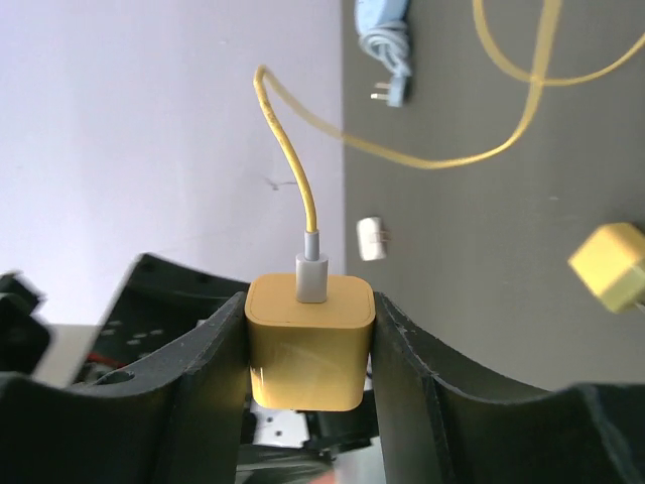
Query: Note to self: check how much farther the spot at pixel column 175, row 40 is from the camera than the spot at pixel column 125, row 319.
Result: 0.452 m
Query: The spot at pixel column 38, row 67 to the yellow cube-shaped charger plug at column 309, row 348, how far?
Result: 0.732 m
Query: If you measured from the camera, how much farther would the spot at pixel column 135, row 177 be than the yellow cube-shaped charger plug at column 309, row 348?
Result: 0.566 m
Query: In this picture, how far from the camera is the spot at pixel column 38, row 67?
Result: 0.615 m
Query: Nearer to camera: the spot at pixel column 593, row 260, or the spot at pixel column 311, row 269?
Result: the spot at pixel column 311, row 269
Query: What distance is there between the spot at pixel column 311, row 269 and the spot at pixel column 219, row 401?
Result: 0.048 m
